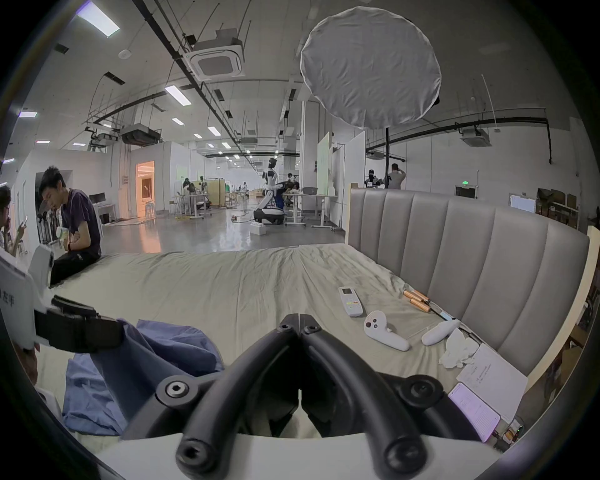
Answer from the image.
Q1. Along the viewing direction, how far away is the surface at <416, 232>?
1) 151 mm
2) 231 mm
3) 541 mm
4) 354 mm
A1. 3

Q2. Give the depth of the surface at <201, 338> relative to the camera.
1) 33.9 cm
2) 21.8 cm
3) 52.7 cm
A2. 1

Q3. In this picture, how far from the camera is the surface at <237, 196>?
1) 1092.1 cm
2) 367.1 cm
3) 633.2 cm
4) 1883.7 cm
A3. 3

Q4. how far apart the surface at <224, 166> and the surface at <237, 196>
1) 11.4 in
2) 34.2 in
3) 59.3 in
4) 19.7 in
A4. 3

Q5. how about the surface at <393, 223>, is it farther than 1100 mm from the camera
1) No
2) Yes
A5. 1

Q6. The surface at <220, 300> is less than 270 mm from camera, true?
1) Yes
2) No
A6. 2

